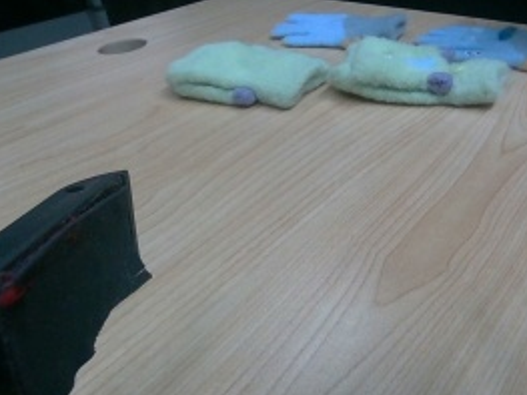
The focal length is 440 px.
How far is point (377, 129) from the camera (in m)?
0.27
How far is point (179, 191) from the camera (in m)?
0.23
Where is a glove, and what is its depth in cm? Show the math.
Pixel: (307, 29)
Opposite edges: (273, 30), (403, 30)
Size in pixels = 403 - 273 = 130 px
Actual size ≈ 12.9 cm
Distance from the camera = focal length · actual size / size in pixels = 440 · 12.9 / 130 = 43.7 cm
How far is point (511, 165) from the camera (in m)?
0.23
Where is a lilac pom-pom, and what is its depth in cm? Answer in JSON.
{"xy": [439, 81], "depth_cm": 28.5}
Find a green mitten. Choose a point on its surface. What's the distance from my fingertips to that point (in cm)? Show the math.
Where the fingertips would meet: pixel (345, 203), depth ≈ 11.4 cm
Green mitten: pixel (233, 73), depth ≈ 31.2 cm
Ahead = object depth - fingertip depth = 31.2 - 11.4 = 19.8 cm
Right of the fingertips ≈ -6.4 cm
Down from the fingertips ≈ -8.0 cm
Total distance = √(ahead² + right² + down²) = √(19.8² + (-6.4)² + (-8.0)²) = 22.3 cm
